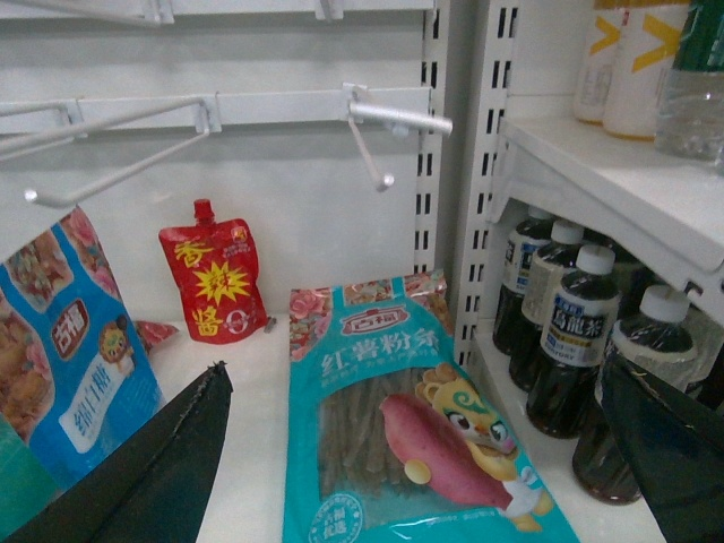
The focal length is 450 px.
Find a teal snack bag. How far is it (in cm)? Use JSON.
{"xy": [413, 442], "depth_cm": 36.0}
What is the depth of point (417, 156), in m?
0.536
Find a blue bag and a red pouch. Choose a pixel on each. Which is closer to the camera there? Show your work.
Blue bag: pixel (69, 350), depth ≈ 29.8 cm
Red pouch: pixel (215, 284), depth ≈ 52.2 cm
Depths: 29.8 < 52.2
Closer: blue bag
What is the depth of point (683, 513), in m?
0.078
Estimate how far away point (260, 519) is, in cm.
35.5
